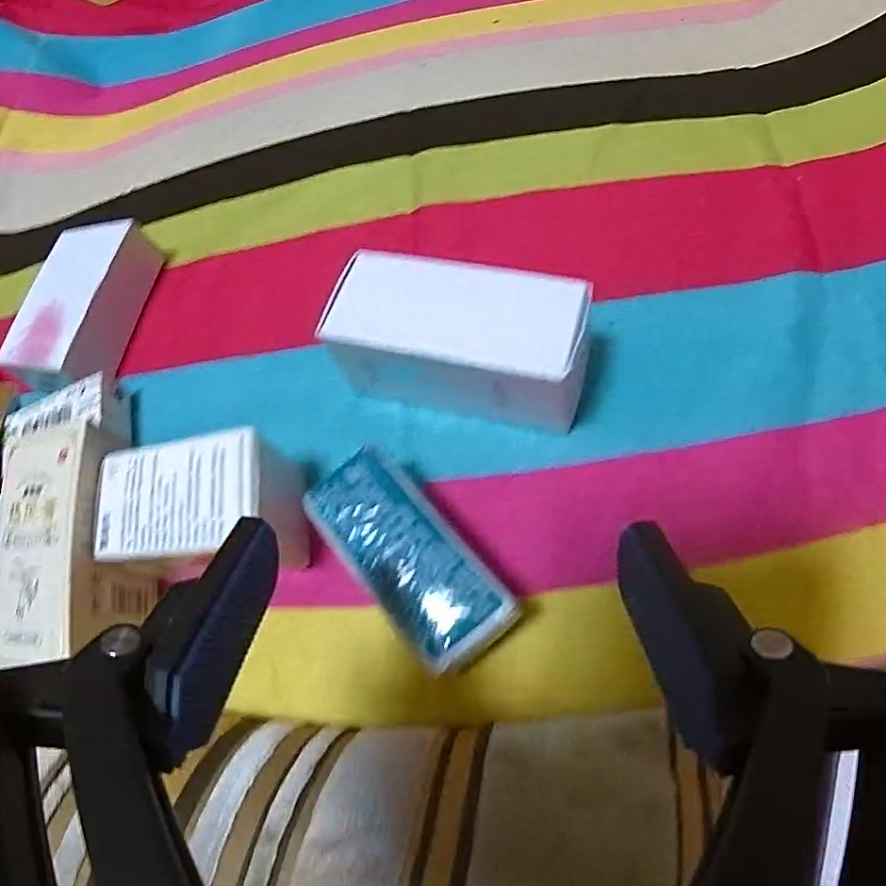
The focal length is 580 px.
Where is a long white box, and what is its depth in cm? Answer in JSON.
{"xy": [460, 341], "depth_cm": 17.4}
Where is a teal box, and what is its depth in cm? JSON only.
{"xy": [412, 576], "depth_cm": 15.6}
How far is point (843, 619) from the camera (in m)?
0.143
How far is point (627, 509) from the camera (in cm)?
17.9
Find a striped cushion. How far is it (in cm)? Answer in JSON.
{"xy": [345, 821], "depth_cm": 11.6}
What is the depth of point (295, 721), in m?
0.165
